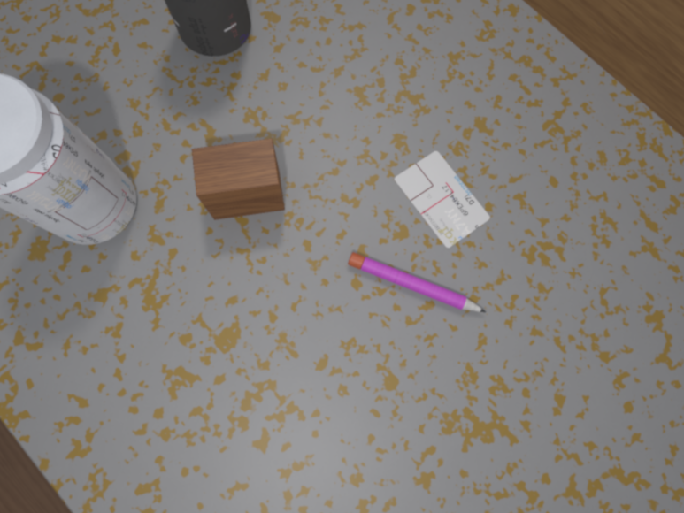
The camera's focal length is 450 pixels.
For this image, is the block located at <238, 179> less than 10 in away from the camera?
nope
For this image, is the card located at <441, 199> less than 7 in away from the camera?
nope
For this image, is the marker located at <412, 282> less than 20 in away from the camera?
yep
